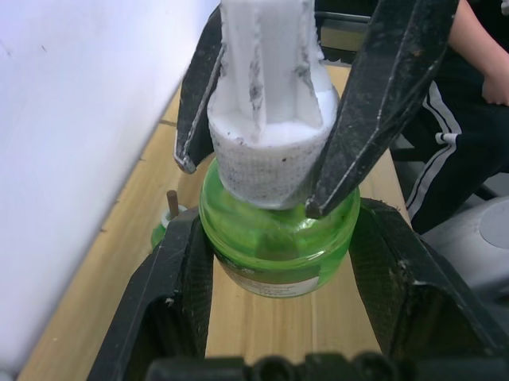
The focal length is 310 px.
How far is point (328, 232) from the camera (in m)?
0.070
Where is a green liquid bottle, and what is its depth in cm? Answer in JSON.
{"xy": [274, 257], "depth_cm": 6.8}
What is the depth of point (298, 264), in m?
0.068
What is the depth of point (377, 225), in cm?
7.2
